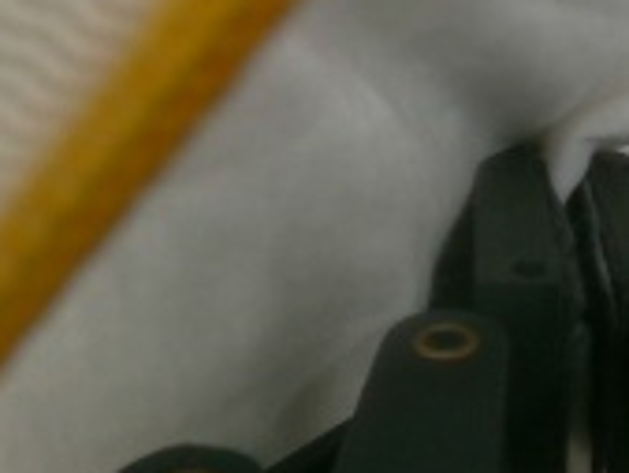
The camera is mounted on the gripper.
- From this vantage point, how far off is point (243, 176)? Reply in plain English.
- From the lens, point (243, 176) is about 9.7 cm away.
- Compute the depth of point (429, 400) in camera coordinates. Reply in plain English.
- The image puts point (429, 400) at a depth of 6.5 cm.
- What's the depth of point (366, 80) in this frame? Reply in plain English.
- The distance from the camera to point (366, 80) comes out to 9.7 cm.
